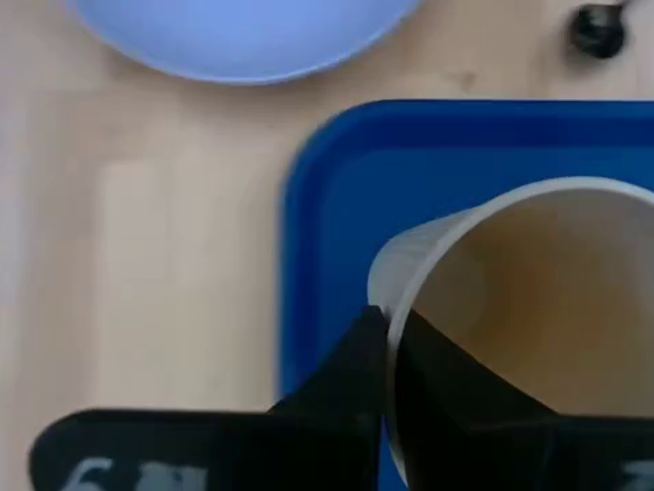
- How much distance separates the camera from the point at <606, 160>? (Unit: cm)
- 27.1 cm.
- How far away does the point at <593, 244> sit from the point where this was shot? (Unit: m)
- 0.124 m.
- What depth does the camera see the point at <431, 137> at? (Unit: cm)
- 27.7 cm.
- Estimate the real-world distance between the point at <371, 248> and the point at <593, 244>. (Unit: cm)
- 15.4 cm.
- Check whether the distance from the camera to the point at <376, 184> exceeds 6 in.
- Yes.
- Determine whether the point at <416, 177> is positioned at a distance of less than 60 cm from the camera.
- Yes.
